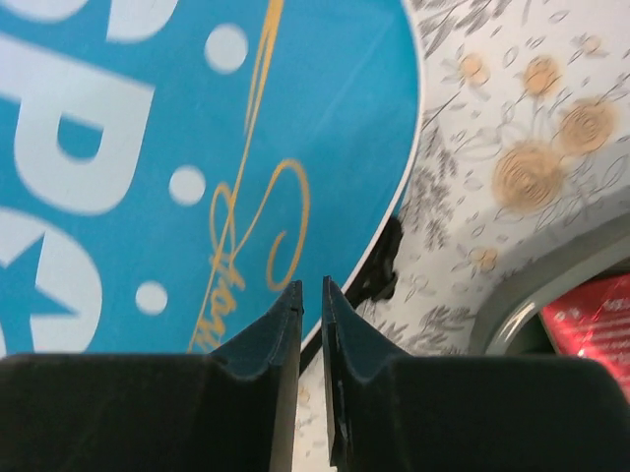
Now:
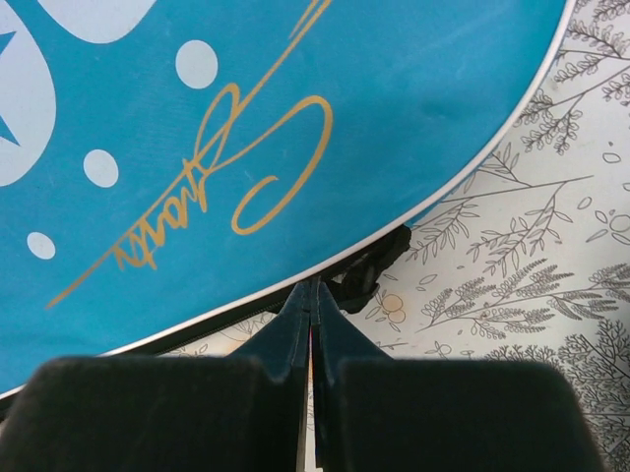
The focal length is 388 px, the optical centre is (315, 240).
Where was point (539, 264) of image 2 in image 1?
[382, 326]
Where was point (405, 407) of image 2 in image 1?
on the gripper
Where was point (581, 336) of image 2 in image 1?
hidden
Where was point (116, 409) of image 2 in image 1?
on the gripper
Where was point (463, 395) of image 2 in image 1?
on the gripper
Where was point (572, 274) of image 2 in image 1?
[407, 326]
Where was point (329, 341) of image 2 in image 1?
on the gripper
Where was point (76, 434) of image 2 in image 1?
on the gripper
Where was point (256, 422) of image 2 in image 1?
on the gripper
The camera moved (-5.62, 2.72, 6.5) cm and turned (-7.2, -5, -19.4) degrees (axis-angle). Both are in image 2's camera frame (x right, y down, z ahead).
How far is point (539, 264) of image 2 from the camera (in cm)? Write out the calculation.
Same point in image 1: (382, 326)
Lens distortion: small
Without the rotation = (382, 326) rotated by (7.2, 5, 19.4) degrees = (391, 301)
Shift in x = 391 - 539 = -148 px
Pixels from centre = 391 - 315 = 76 px
Depth = (focal length × move right - pixels from centre × move ahead) / shift = (388 × (-5.62) - 76 × 6.5) / (-148) = (-2180.56 - 494) / (-148) = -2674.56 / (-148) = 18.1 cm
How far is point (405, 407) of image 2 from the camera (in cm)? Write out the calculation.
Same point in image 1: it moves with the camera, so can't triangulate
Depth ≈ 3.1 cm
